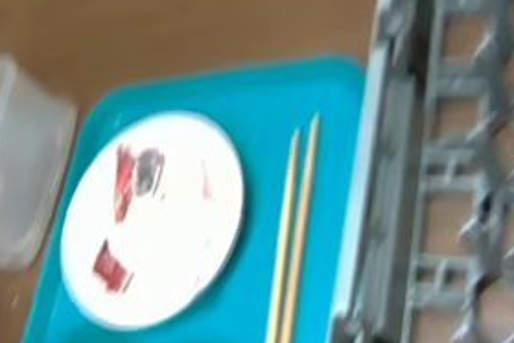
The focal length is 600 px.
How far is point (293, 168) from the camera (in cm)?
47.0
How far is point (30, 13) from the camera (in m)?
0.801
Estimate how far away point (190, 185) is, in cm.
50.5
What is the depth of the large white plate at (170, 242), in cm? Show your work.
Actual size ≈ 19.1 cm
Edge pixels: (96, 321), (209, 123)
Apparent size = √((209 − 96)² + (321 − 123)²) = 228 px
Distance from the camera = focal length × actual size / apparent size = 600 × 19.1 / 228 = 50.3 cm
